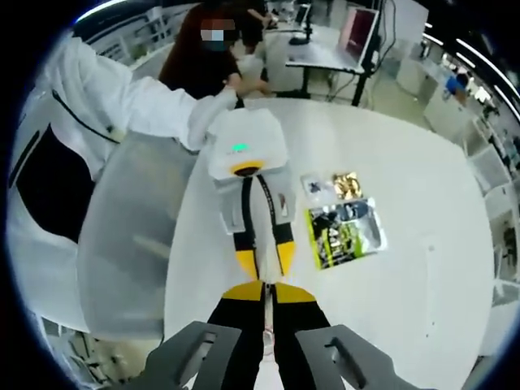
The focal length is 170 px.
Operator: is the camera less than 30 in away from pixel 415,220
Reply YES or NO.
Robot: YES
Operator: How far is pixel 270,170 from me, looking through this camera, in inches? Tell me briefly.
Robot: The distance between the lens and pixel 270,170 is 6.8 in.
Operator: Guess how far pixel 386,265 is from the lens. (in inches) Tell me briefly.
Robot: The photo places pixel 386,265 at a depth of 10.7 in.
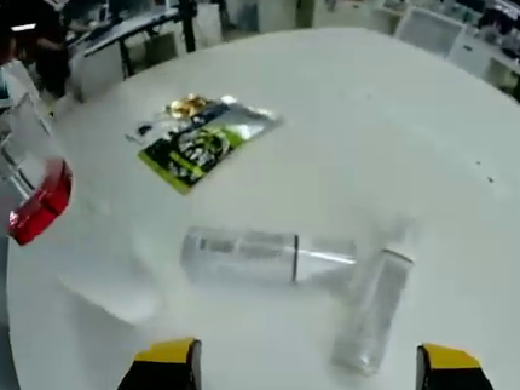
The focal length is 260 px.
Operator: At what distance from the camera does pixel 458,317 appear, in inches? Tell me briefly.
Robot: Measured from the camera, pixel 458,317 is 5.4 in away.
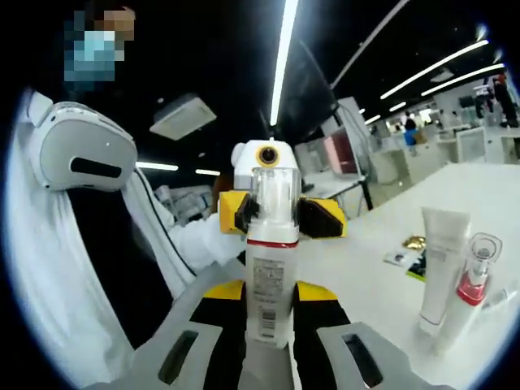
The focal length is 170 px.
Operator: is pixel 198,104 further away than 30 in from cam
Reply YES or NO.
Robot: YES
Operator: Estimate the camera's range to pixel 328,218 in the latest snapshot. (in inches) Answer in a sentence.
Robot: Pixel 328,218 in the latest snapshot lies at roughly 3.2 in from the camera.
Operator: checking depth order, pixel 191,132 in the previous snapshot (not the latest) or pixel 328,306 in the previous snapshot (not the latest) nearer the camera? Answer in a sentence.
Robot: Pixel 191,132 in the previous snapshot (not the latest) and pixel 328,306 in the previous snapshot (not the latest) differ in depth, and the closer of them is pixel 328,306 in the previous snapshot (not the latest).
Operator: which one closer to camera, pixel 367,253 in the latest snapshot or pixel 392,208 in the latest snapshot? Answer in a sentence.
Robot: The nearer to the camera, of pixel 367,253 in the latest snapshot and pixel 392,208 in the latest snapshot, is pixel 367,253 in the latest snapshot.
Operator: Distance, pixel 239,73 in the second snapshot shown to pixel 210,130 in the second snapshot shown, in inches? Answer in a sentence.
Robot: A straight line from pixel 239,73 in the second snapshot shown to pixel 210,130 in the second snapshot shown would be 7.9 in long.
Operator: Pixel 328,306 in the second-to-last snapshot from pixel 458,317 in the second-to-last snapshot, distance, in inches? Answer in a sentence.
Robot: The real-world distance between pixel 328,306 in the second-to-last snapshot and pixel 458,317 in the second-to-last snapshot is approximately 4.3 in.
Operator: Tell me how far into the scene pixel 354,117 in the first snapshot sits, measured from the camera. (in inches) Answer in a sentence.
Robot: The distance from the camera to pixel 354,117 in the first snapshot is 17.8 in.
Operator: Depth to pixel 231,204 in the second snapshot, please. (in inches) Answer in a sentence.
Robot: The camera's distance to pixel 231,204 in the second snapshot comes out to 9.2 in.
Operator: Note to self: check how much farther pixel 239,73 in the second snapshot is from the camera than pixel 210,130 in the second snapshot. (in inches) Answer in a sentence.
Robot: Relative to the camera, pixel 239,73 in the second snapshot is deeper than pixel 210,130 in the second snapshot by 5.3 in.
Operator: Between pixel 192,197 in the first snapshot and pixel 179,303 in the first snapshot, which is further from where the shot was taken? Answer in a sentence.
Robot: Of the pair pixel 179,303 in the first snapshot and pixel 192,197 in the first snapshot, the one farther out is pixel 192,197 in the first snapshot.
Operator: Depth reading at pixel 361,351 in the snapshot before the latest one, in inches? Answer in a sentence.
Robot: Pixel 361,351 in the snapshot before the latest one has a depth from the camera of 4.6 in.
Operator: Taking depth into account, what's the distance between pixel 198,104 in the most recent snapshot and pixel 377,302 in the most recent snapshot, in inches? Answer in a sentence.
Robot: Pixel 377,302 in the most recent snapshot lies at a distance from pixel 198,104 in the most recent snapshot of about 106.2 in.
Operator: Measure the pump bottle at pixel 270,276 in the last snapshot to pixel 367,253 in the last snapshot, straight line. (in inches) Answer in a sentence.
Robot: A string stretched from the pump bottle at pixel 270,276 in the last snapshot to pixel 367,253 in the last snapshot would measure 16.1 in.
